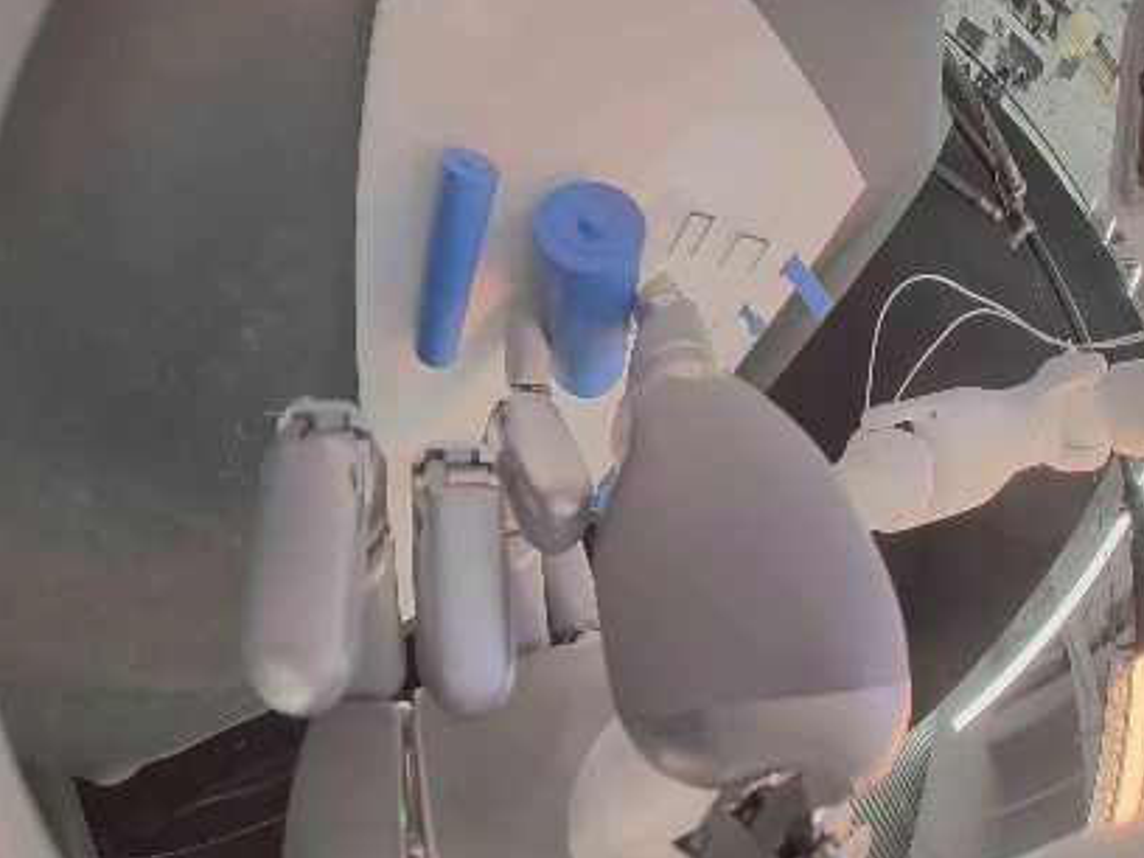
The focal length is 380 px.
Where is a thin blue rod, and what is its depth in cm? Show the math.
Pixel: (455, 250)
Edge pixels: (438, 364), (472, 151)
Size in pixels = sqrt((472 - 438)^2 + (364 - 151)^2) = 216 px
True size: about 4.9 cm
Distance = focal length * true size / size in pixels = 380 * 4.9 / 216 = 8.6 cm
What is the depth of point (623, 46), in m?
0.086
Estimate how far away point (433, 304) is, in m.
0.091
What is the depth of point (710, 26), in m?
0.096
